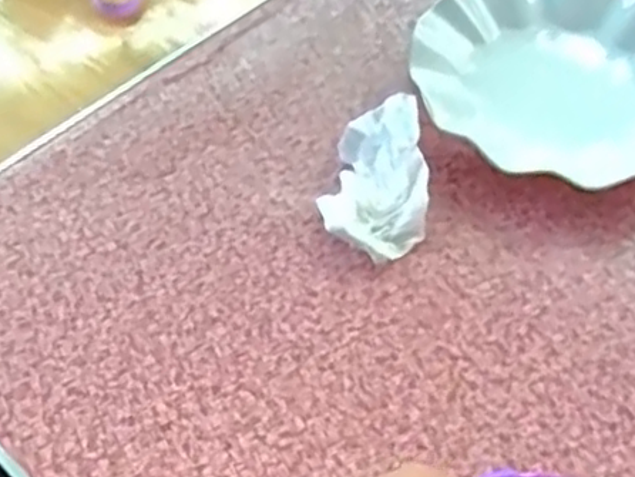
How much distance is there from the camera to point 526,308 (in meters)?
0.443

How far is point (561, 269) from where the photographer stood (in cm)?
45.8

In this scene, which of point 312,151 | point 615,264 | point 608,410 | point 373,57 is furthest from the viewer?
point 373,57

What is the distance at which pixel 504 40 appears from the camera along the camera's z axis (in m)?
0.558

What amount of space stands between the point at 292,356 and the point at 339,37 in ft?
0.809

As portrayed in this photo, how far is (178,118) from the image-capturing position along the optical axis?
524 millimetres

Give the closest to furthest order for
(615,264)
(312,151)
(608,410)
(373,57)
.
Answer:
(608,410), (615,264), (312,151), (373,57)

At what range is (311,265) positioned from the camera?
45.8 cm

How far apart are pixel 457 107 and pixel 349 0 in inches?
5.49

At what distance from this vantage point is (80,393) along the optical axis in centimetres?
40.8

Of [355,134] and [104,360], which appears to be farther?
[355,134]

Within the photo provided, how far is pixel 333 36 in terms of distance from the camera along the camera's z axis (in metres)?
0.573

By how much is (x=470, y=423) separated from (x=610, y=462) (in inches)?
2.55

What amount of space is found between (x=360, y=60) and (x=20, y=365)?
291 millimetres

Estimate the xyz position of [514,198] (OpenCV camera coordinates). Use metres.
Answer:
(0.112, -0.022, 0.487)

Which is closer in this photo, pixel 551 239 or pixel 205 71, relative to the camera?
pixel 551 239

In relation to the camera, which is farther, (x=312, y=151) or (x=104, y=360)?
(x=312, y=151)

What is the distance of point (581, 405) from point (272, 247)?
0.179 meters

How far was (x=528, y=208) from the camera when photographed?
1.583 ft

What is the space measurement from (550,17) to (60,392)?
0.390m

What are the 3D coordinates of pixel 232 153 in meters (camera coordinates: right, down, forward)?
(-0.051, -0.051, 0.511)

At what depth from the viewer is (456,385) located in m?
0.414

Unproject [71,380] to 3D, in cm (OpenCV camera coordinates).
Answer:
(-12.2, 7.1, 41.3)
